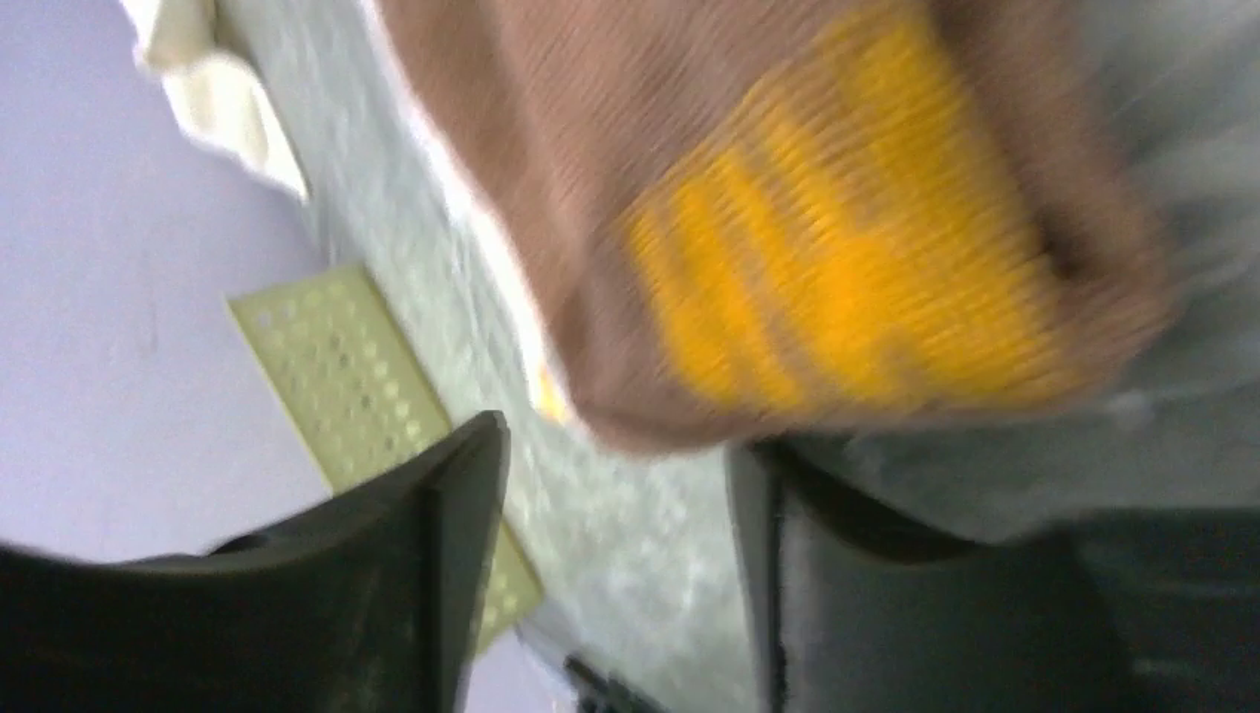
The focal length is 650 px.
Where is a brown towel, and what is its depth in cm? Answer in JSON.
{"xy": [965, 278], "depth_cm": 6.3}
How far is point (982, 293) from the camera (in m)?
0.06
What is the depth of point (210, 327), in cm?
56.8
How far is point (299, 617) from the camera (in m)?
0.06
